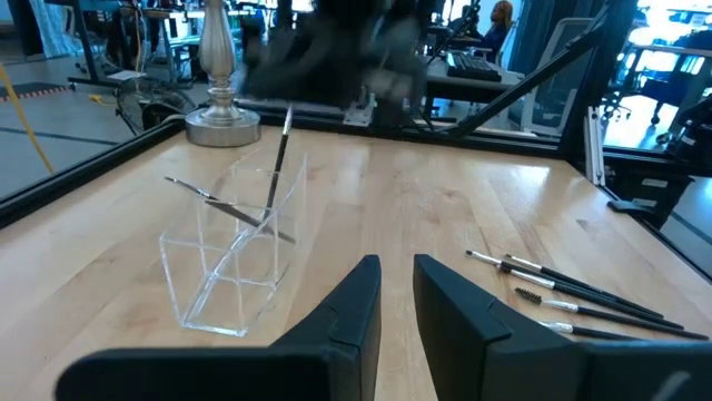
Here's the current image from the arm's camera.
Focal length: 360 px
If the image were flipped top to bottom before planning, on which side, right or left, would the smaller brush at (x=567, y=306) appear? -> right
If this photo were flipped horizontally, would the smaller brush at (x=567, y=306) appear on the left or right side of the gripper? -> left
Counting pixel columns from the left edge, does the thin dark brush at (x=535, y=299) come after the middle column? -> yes
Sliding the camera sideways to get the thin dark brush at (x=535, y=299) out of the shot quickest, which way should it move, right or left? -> left
